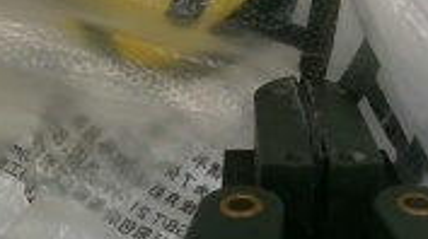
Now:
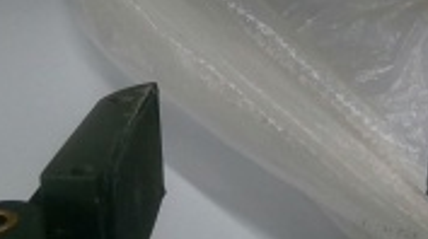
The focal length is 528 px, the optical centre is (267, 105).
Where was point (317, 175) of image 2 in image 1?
out of view
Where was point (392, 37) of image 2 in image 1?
out of view
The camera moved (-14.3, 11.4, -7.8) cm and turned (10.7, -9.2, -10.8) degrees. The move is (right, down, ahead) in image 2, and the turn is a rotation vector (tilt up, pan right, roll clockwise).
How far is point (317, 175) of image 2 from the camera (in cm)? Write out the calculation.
Same point in image 1: out of view, so can't triangulate
Estimated depth ≈ 16.2 cm
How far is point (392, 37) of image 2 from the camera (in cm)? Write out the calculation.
Same point in image 1: out of view, so can't triangulate
Estimated depth ≈ 17.9 cm
